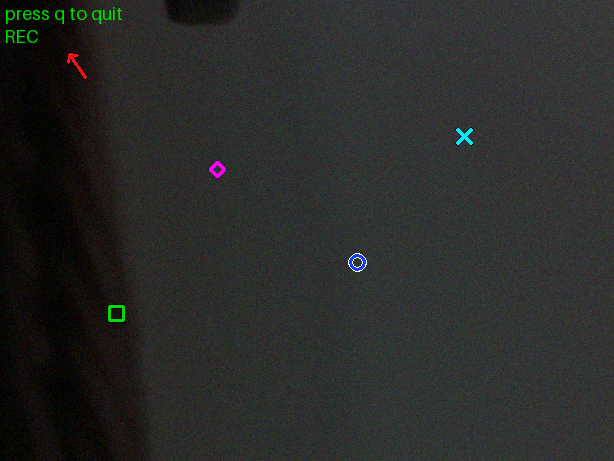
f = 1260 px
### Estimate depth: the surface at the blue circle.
22.5 cm

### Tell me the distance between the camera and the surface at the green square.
16.2 cm

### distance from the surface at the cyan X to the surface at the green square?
8.3 cm

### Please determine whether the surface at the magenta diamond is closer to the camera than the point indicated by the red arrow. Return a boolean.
false

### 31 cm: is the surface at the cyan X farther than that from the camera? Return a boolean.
false

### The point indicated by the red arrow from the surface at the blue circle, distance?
8.1 cm

